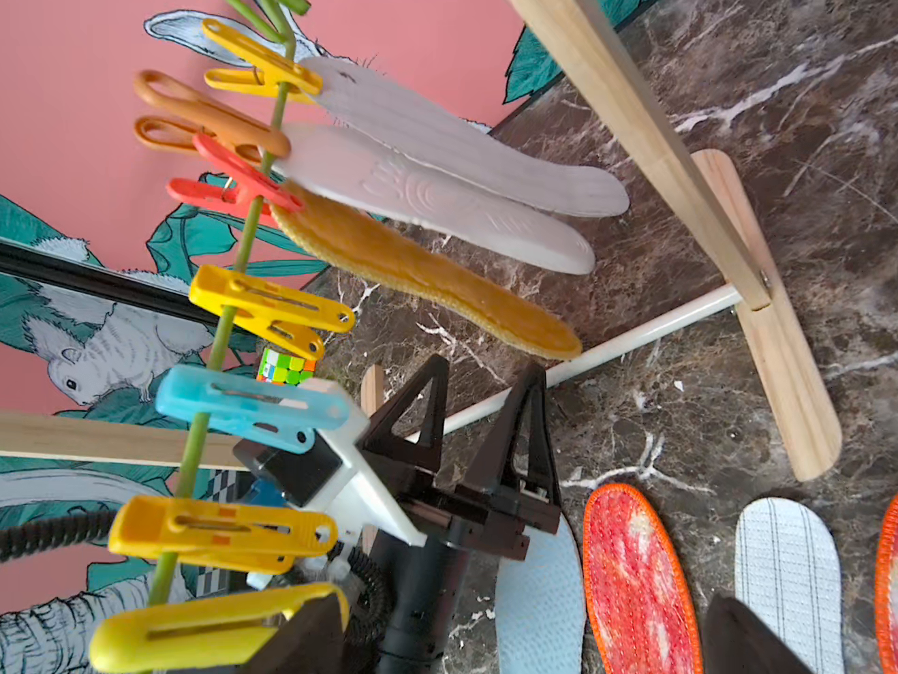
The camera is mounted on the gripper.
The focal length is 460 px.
To slide the yellow clip at (239, 538) away from the centre of the photo, which side of it should you push on, left or right? right
Someone says the red clip at (225, 200) is nearer to the camera than the yellow clip at (239, 538). Are they right? no
